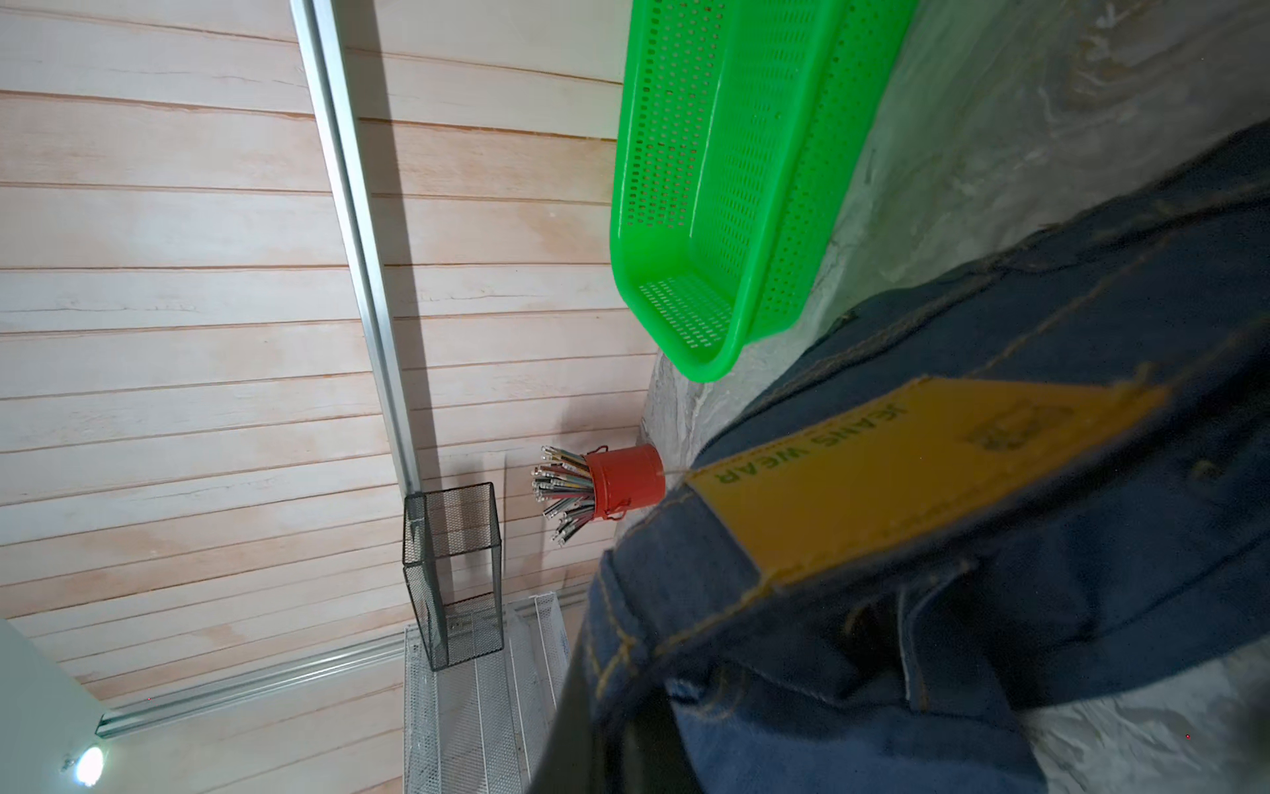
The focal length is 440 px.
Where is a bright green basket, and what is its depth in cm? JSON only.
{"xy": [756, 81], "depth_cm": 40.2}
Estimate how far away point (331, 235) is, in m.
0.474
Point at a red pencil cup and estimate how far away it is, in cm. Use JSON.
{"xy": [628, 475], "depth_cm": 66.1}
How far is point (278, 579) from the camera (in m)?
0.746
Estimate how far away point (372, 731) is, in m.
0.824
